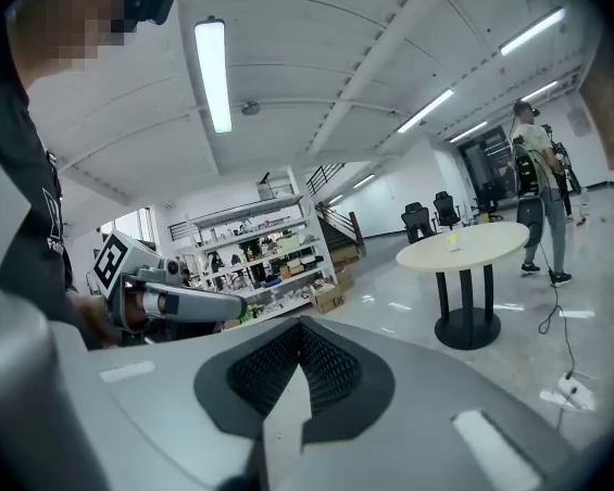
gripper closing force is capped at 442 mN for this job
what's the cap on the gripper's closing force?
the closing force is capped at 442 mN.
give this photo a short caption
gripper view of a bright workshop
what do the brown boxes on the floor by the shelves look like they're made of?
cardboard
does the camera sit more than 200 cm from the point at 452,238
Write 1 for yes and 0 for no.
0
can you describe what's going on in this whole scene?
it's a wide-angle view past a gripper into a bright white room with strip lights and a shiny floor. there's a round table on the right with a person standing beyond it, and cluttered shelves near a staircase at the back. someone in dark clothes is close to the camera on the left, next to another device with a black and white marker on it.
Say whether pixel 326,263 sits closer to the lens than pixel 392,142 does. Write 1 for yes and 0 for no.
1
